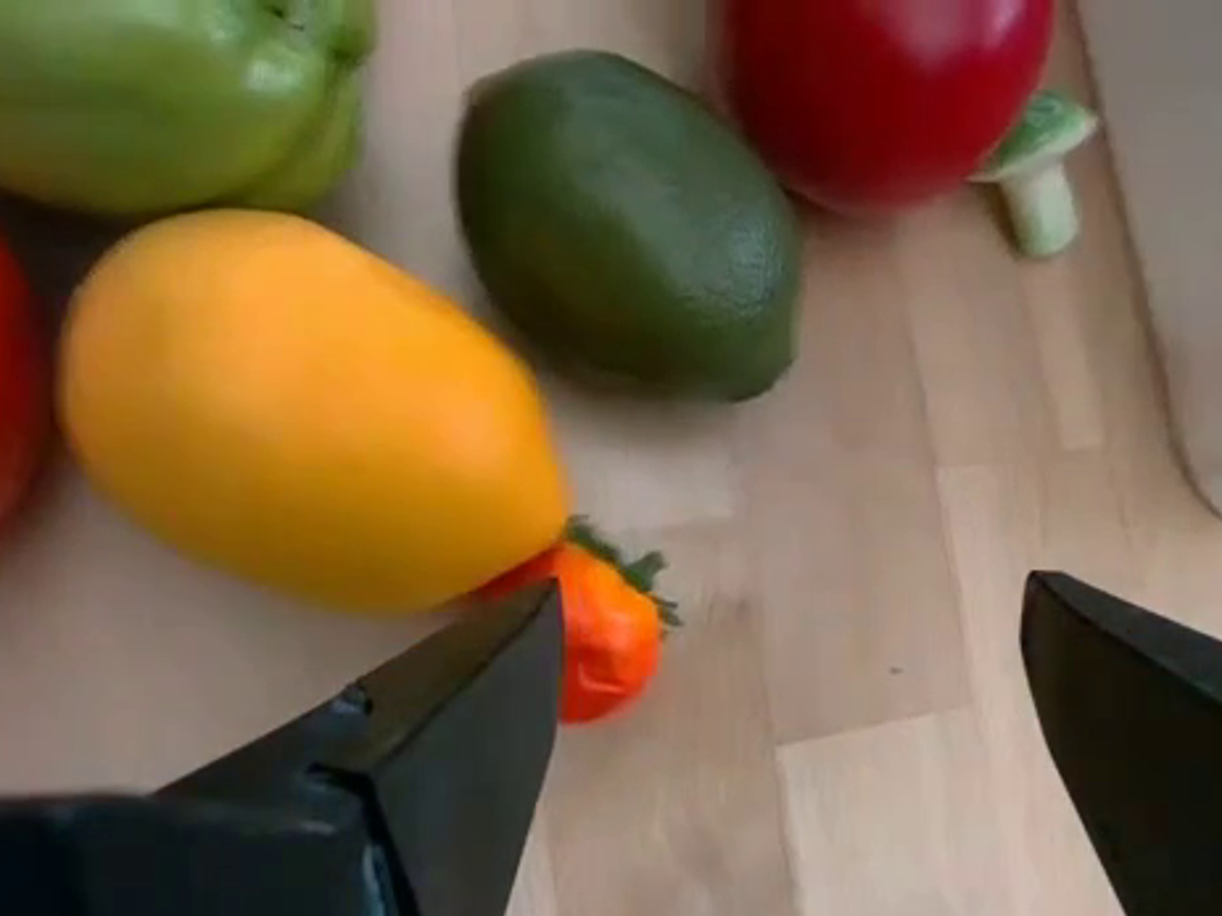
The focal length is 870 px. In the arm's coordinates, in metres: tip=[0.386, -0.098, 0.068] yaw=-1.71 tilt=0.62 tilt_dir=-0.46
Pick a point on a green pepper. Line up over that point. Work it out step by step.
Green pepper: at (125, 96)
Spot straight below the gripper: (678, 644)
Gap right in the image ≈ -0.088 m
Gap up in the image ≈ 0.069 m
Image right, in the arm's axes = (cos(yaw), sin(yaw)) = (cos(-1.71), sin(-1.71)) = (-0.139, -0.990)
Image up, in the arm's axes = (-sin(yaw), cos(yaw)) = (0.990, -0.139)
Move = gap right × image right + gap up × image up = -0.088 × (-0.139, -0.990) + 0.069 × (0.990, -0.139) = (0.081, 0.078) m
New position = tip + move = (0.386, -0.098) + (0.081, 0.078) = (0.467, -0.020) m
Length of the move = √(0.081² + 0.078²) = 0.112 m
Lined up already (within 0.02 m)? 0.112 ≥ 0.02, so no
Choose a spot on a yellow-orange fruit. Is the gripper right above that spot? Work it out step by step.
Yellow-orange fruit: at (312, 410)
Spot straight below the gripper: (678, 644)
Gap right in the image ≈ -0.063 m
Gap up in the image ≈ 0.029 m
Image right, in the arm's axes = (cos(yaw), sin(yaw)) = (cos(-1.71), sin(-1.71)) = (-0.139, -0.990)
Image up, in the arm's axes = (-sin(yaw), cos(yaw)) = (0.990, -0.139)
Move = gap right × image right + gap up × image up = -0.063 × (-0.139, -0.990) + 0.029 × (0.990, -0.139) = (0.037, 0.058) m
New position = tip + move = (0.386, -0.098) + (0.037, 0.058) = (0.423, -0.040) m
Length of the move = √(0.037² + 0.058²) = 0.069 m
Lined up (within 0.02 m)? 0.069 ≥ 0.02, so no
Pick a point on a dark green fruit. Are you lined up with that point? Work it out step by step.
Dark green fruit: at (626, 225)
Spot straight below the gripper: (678, 644)
Gap right in the image ≈ -0.018 m
Gap up in the image ≈ 0.066 m
Image right, in the arm's axes = (cos(yaw), sin(yaw)) = (cos(-1.71), sin(-1.71)) = (-0.139, -0.990)
Image up, in the arm's axes = (-sin(yaw), cos(yaw)) = (0.990, -0.139)
Move = gap right × image right + gap up × image up = -0.018 × (-0.139, -0.990) + 0.066 × (0.990, -0.139) = (0.068, 0.009) m
New position = tip + move = (0.386, -0.098) + (0.068, 0.009) = (0.454, -0.089) m
Length of the move = √(0.068² + 0.009²) = 0.069 m
Lined up (within 0.02 m)? 0.069 ≥ 0.02, so no
